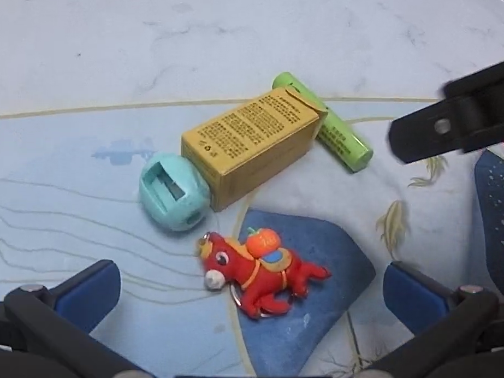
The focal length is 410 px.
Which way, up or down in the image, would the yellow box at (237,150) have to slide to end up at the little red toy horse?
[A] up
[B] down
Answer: [B]
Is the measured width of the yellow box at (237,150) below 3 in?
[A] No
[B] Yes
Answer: [B]
